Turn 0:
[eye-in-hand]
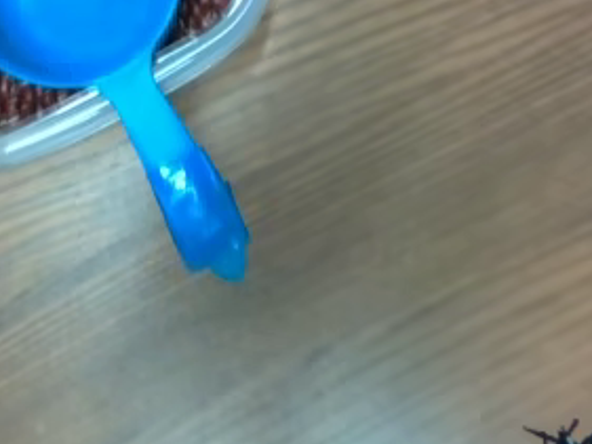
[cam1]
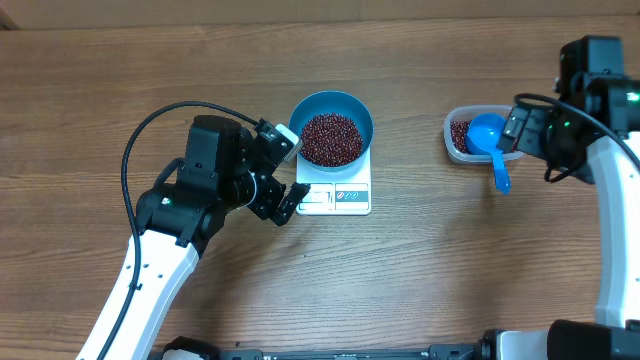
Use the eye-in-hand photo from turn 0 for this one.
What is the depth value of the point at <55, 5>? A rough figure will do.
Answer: 274 mm
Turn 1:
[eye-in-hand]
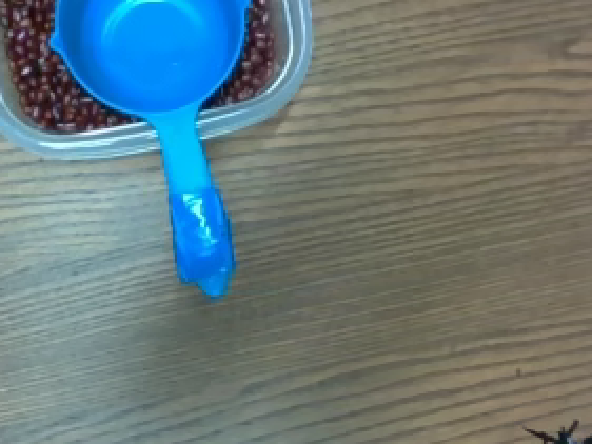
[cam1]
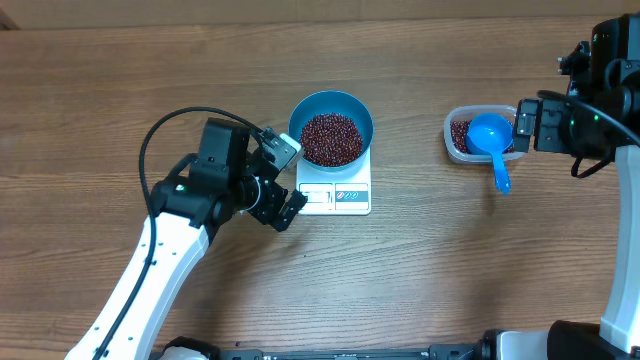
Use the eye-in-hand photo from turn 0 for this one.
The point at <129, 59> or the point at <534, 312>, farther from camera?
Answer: the point at <534, 312>
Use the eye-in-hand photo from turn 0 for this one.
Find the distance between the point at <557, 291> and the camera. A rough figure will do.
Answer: 360 mm
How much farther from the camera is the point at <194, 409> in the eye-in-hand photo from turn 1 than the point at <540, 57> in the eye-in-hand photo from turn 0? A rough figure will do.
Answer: 51 mm
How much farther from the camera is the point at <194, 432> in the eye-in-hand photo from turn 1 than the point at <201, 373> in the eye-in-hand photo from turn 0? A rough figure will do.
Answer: 53 mm
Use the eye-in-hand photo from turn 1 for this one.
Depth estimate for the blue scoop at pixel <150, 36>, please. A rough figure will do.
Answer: 346 mm
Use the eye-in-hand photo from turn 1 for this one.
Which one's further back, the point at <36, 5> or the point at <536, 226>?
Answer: the point at <536, 226>
